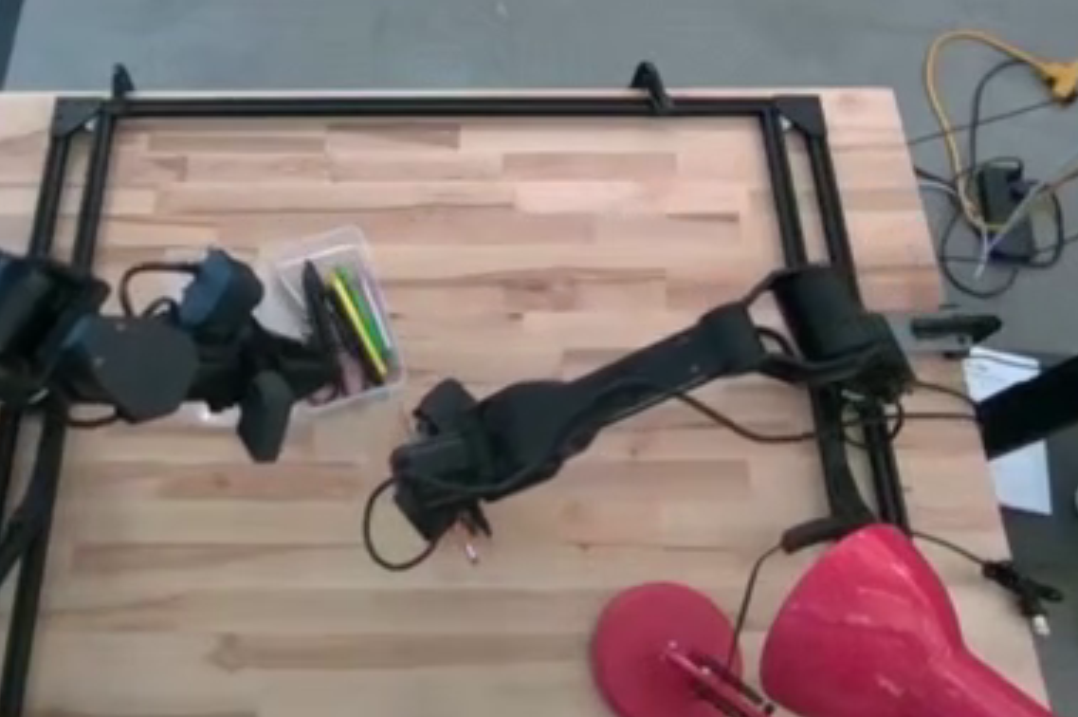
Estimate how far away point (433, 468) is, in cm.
77.2
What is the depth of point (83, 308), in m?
0.58
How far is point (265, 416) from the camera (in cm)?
59.6
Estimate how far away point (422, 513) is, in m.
0.88
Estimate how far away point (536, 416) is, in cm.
73.8
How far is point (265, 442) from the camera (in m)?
0.60
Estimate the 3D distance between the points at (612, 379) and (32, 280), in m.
0.43
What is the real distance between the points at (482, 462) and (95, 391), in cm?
35.8
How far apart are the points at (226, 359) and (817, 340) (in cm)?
44.1
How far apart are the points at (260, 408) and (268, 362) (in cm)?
6.1
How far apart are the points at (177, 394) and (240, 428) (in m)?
0.05
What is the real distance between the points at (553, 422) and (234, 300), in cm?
27.8
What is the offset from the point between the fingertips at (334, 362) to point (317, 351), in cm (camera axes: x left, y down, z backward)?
1.4, -0.9, 0.1
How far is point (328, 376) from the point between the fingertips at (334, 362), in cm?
2.2
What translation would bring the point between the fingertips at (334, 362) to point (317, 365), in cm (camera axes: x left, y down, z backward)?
1.0, -0.2, 3.2
